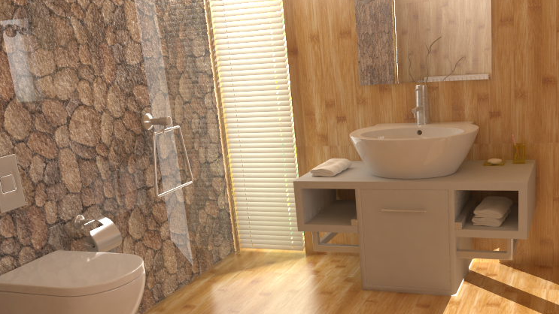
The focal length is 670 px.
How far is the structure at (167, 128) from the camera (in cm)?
329.3
